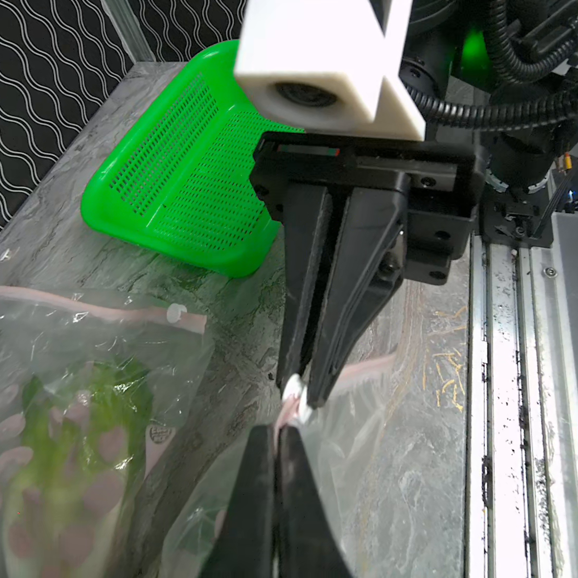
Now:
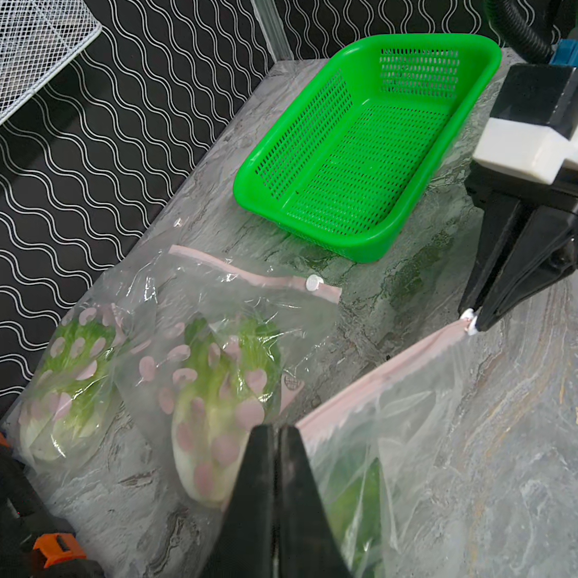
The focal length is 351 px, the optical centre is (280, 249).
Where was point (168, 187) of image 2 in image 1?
[3, 208]
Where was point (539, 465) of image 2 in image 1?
[412, 455]
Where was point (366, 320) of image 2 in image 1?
[246, 338]
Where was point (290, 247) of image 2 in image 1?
[159, 269]
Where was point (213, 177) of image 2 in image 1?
[63, 193]
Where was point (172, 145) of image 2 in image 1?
[4, 157]
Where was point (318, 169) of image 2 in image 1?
[186, 179]
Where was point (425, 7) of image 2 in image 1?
hidden
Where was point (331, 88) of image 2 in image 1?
[192, 92]
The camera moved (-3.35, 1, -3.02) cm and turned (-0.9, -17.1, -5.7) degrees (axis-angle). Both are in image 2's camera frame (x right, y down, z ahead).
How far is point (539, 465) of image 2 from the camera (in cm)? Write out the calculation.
Same point in image 1: (412, 455)
Lens distortion: small, but non-square pixels can throw off triangulation
Estimated depth ≈ 30.4 cm
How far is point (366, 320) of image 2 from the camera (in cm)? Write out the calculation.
Same point in image 1: (246, 338)
Lens distortion: small
With the camera's turn undone = (246, 338) rotated by (0.9, 17.1, 5.7) degrees = (343, 335)
Shift in x = 343 - 366 = -23 px
Pixels from centre = 343 - 280 = 63 px
Depth = (focal length × move right - pixels from centre × move ahead) / shift = (351 × (-3.35) - 63 × (-3.02)) / (-23) = (-1175.85 - (-190.26)) / (-23) = -985.59 / (-23) = 42.9 cm
